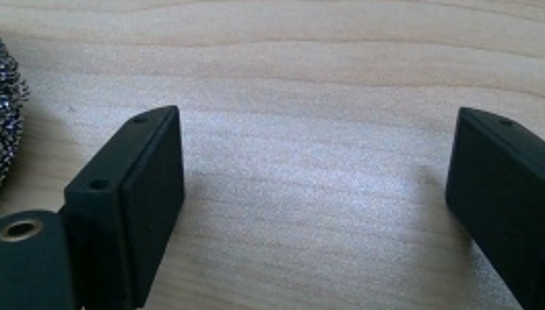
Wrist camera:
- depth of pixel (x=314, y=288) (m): 0.103
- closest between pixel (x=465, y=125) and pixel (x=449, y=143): pixel (x=465, y=125)
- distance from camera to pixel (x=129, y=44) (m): 0.129
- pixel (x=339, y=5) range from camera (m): 0.134
